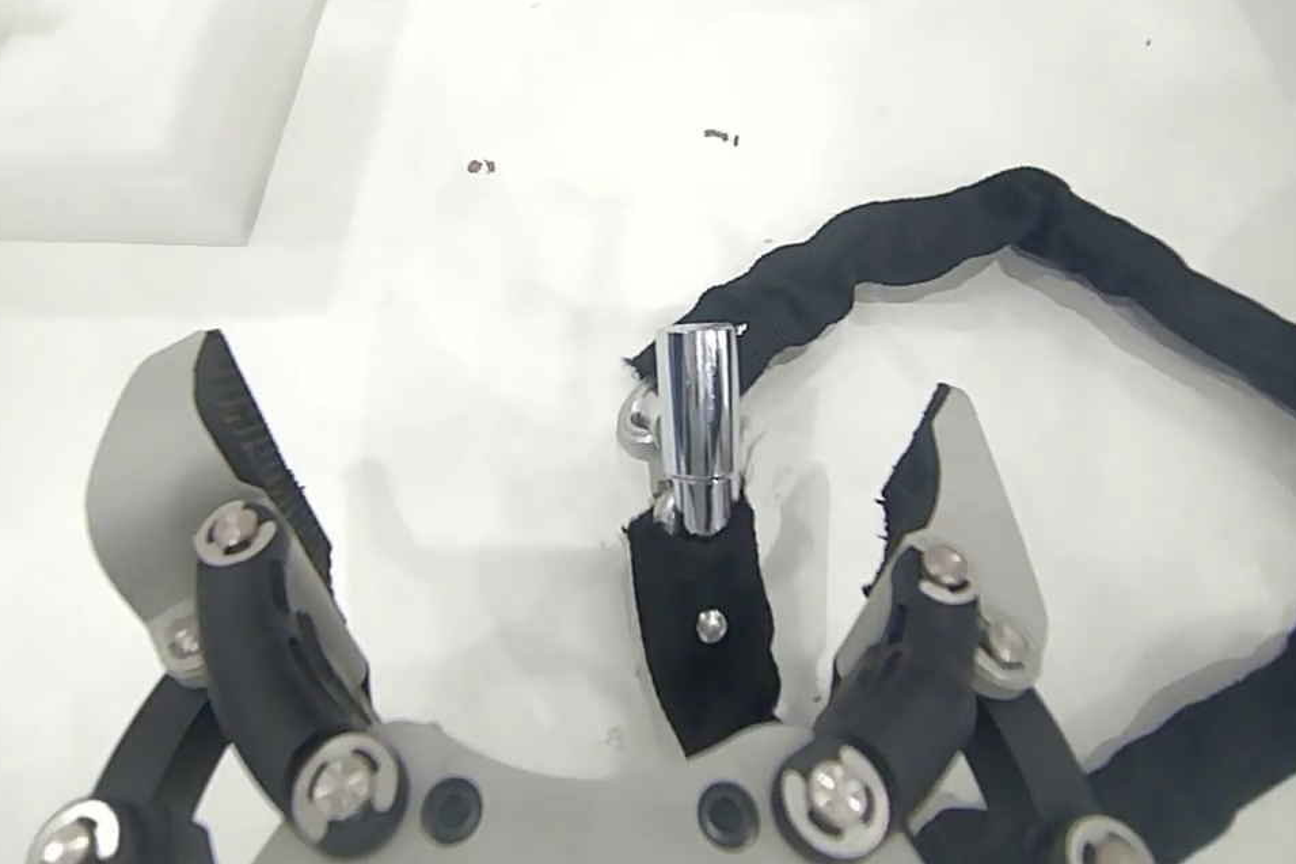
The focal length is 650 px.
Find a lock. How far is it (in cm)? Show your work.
Position in the image: (699, 426)
Edge pixels: (678, 324), (681, 531)
Apparent span = sqrt((681 - 678)^2 + (531 - 324)^2) = 207 px
Physical span ≈ 4.5 cm
Distance = focal length * physical span / apparent span = 650 * 4.5 / 207 = 14.1 cm
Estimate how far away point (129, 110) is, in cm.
17.7
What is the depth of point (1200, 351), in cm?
17.8
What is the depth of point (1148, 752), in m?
0.136
